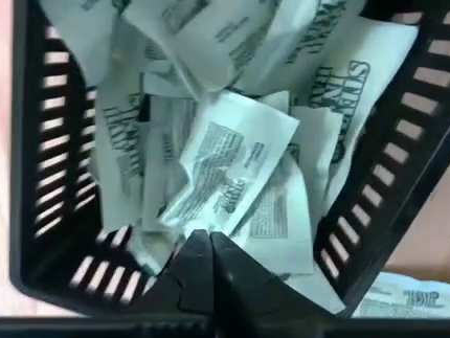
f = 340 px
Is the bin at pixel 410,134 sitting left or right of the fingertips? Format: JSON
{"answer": "right"}
